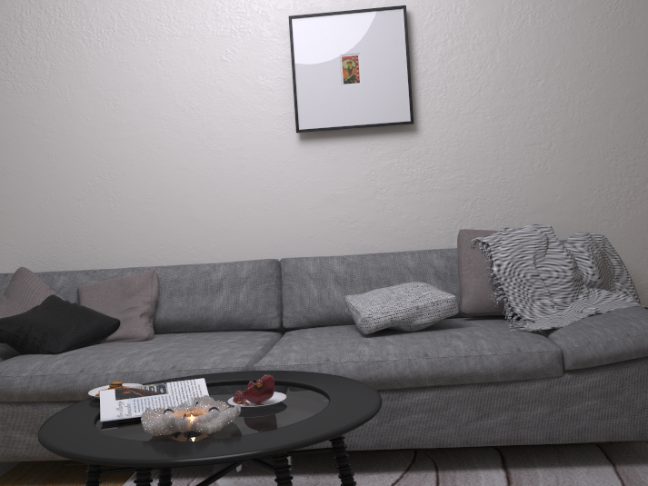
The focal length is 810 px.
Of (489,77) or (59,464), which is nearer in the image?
(59,464)

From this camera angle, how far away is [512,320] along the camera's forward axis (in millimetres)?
3284

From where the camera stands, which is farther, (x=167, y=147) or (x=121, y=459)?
(x=167, y=147)

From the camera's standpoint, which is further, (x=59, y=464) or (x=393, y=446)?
(x=59, y=464)

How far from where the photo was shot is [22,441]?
3.02m

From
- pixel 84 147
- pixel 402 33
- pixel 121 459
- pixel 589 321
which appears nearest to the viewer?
pixel 121 459

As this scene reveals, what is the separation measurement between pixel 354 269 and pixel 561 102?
1296mm

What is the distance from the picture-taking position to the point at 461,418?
2851mm

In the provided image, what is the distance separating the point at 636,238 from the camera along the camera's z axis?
12.7 ft

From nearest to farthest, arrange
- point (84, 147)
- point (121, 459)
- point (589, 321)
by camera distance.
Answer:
point (121, 459) < point (589, 321) < point (84, 147)

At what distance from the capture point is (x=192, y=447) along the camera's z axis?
6.25 feet

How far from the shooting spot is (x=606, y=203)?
388 cm

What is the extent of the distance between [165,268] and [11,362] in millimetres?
880

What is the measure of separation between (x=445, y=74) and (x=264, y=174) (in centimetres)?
102

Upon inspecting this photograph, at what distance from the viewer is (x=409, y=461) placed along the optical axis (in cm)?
304

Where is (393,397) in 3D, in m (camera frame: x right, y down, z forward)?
(0.25, 0.54, 2.87)

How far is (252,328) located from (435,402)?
1126 millimetres

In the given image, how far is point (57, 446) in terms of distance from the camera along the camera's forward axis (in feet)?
6.51

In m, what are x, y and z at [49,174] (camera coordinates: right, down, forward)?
(-1.42, -0.35, 4.15)

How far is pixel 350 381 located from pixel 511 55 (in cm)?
211

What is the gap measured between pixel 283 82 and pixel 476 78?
0.95 m

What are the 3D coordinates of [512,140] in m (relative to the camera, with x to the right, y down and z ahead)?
(0.91, -0.50, 3.91)

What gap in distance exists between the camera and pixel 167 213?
410 cm
